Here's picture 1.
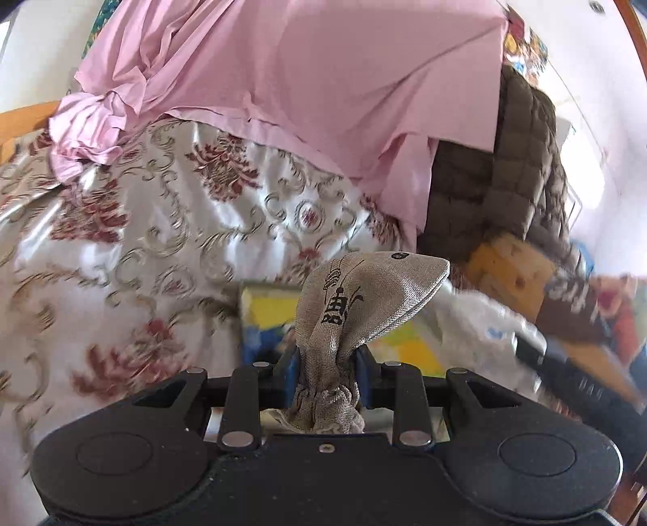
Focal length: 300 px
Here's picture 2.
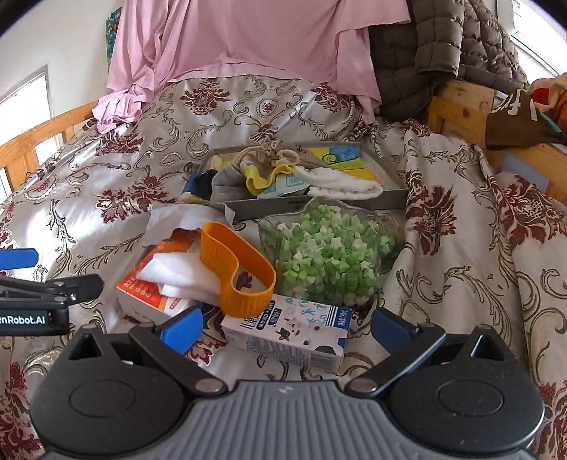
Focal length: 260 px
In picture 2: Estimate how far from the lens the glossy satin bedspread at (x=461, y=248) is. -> 26.2 centimeters
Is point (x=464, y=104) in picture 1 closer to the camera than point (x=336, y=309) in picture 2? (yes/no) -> no
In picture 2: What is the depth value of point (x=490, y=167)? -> 33.5 centimeters
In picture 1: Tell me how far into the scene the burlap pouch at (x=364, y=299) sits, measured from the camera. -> 13.5 centimeters
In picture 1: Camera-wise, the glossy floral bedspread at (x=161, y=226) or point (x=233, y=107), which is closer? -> the glossy floral bedspread at (x=161, y=226)
